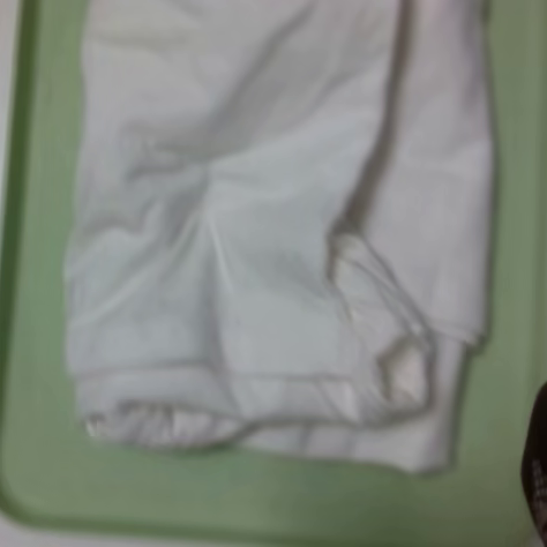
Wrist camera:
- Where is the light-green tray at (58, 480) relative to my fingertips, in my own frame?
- 7.1 cm to the left / 12.9 cm down / 14.7 cm forward.
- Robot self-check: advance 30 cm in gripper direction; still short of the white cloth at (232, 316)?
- No.
